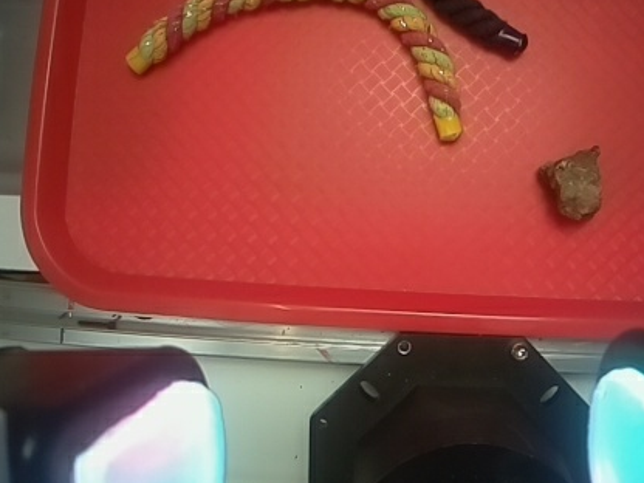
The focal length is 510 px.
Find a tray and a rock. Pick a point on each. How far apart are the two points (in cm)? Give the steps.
Tray: at (386, 277), depth ≈ 28.1 cm
Rock: at (573, 184), depth ≈ 25.7 cm
Offset across the image ≈ 10.8 cm
Depth offset = 28.1 - 25.7 = 2.4 cm
Total distance = sqrt(offset across the image^2 + depth offset^2) = sqrt(10.8^2 + 2.4^2) = 11.1 cm
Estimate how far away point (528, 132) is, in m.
0.285
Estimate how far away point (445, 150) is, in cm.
28.4
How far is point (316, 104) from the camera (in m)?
0.286
